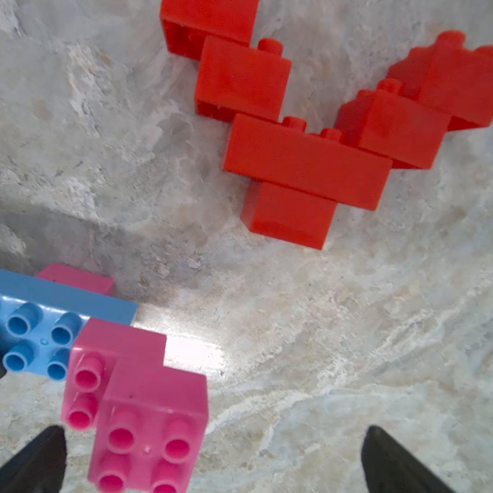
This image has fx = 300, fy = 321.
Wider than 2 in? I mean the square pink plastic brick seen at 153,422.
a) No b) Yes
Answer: a
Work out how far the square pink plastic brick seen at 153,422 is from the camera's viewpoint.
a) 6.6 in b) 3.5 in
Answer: b
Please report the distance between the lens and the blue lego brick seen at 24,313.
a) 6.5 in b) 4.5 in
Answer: b
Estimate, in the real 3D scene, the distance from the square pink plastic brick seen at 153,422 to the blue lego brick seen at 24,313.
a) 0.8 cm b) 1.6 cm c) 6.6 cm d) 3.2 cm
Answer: c
